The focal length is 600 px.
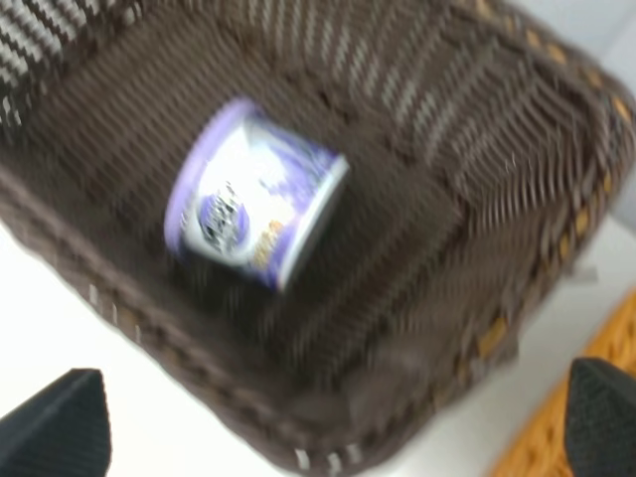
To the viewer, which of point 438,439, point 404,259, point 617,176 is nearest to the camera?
point 617,176

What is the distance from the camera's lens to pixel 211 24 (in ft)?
1.192

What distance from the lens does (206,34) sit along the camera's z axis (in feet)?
1.189

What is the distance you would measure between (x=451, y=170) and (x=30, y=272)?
22.8 centimetres

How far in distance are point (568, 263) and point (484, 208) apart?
0.098 meters

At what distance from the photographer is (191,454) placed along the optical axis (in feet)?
0.928

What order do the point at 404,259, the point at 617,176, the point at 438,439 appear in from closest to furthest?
the point at 617,176
the point at 438,439
the point at 404,259

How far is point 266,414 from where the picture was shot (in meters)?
0.227

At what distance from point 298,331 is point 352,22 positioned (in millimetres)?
159

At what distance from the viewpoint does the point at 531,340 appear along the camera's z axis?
306 mm

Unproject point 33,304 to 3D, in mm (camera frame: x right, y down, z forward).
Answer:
(-143, 32, 305)

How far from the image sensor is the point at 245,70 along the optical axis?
357mm

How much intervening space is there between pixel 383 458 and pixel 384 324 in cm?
10.9

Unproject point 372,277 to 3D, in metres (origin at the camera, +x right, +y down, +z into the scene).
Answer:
(0.028, 0.020, 0.325)

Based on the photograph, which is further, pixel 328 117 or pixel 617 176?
pixel 328 117

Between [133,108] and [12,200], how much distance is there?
106 mm

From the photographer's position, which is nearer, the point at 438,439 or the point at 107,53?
the point at 438,439

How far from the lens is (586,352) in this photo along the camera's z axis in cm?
30.3

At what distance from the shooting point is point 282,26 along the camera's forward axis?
1.105 ft

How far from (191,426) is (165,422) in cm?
1.2

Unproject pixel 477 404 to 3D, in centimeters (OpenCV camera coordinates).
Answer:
(7.6, 7.9, 29.5)

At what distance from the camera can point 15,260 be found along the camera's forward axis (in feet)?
1.024

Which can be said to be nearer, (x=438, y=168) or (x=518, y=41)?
(x=518, y=41)
